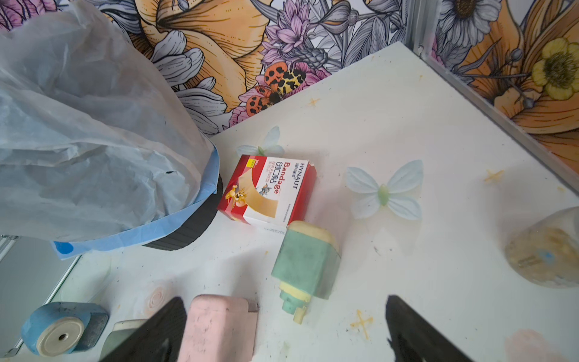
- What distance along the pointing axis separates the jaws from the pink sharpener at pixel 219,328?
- Still 6.2 cm.
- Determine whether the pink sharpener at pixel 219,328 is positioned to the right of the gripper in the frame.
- No.
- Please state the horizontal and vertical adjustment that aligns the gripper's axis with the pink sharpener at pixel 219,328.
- It's 6.7 cm to the left and 12.2 cm down in the gripper's frame.
